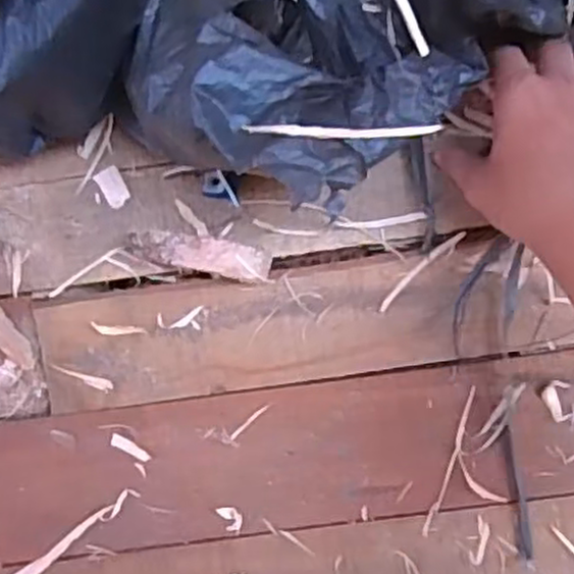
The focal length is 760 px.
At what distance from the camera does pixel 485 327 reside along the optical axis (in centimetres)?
46.1

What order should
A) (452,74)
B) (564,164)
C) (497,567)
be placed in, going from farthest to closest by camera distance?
1. (497,567)
2. (452,74)
3. (564,164)

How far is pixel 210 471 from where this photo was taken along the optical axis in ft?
1.512

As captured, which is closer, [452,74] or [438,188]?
[452,74]

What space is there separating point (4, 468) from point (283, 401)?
0.587 feet

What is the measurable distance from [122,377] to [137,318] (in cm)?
3.8

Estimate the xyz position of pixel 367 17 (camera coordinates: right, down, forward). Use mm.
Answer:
(48, -160, 455)

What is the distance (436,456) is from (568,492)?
0.266 feet

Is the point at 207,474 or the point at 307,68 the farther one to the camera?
the point at 207,474

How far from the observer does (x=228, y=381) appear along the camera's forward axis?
1.528ft

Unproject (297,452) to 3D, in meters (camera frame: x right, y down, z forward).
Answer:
(0.006, 0.102, 0.466)

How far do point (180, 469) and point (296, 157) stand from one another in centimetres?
20.8

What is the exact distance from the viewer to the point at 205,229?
0.470m

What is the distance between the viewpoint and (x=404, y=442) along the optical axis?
1.525 ft

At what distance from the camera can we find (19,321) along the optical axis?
1.552 feet

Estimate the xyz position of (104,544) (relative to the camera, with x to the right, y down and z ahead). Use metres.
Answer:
(-0.112, 0.159, 0.461)

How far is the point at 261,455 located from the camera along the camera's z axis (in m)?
0.464

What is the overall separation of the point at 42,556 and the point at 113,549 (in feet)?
0.144

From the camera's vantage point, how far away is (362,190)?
1.542 feet

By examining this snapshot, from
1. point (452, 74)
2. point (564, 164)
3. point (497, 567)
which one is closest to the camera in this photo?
point (564, 164)

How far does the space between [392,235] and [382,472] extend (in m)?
0.146

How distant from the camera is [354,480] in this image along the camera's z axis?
46.5cm
